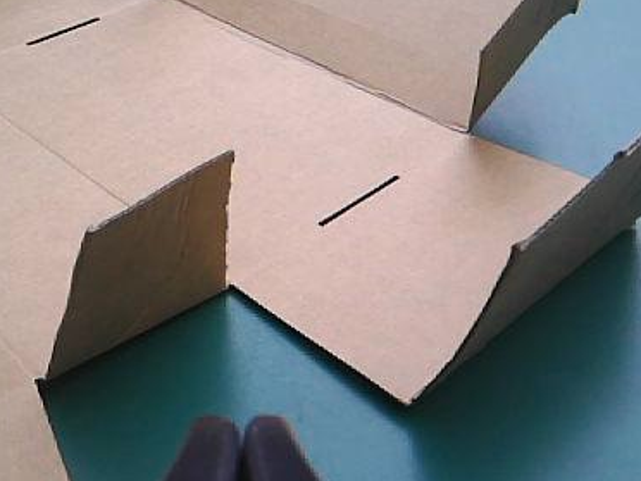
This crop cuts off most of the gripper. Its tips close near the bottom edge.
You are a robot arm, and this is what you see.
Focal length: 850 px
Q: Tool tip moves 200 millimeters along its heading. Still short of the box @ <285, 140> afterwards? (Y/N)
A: Y
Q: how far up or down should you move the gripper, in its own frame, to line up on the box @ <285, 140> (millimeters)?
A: 39 millimeters down
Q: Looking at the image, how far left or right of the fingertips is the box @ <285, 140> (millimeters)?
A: 30 millimeters to the right
